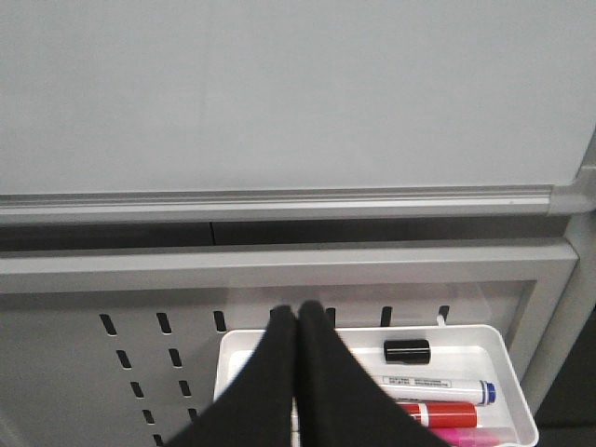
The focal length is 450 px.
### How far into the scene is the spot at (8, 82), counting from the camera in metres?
0.213

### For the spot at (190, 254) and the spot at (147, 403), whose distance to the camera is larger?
spot at (147, 403)

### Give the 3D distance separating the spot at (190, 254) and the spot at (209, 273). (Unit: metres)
0.017

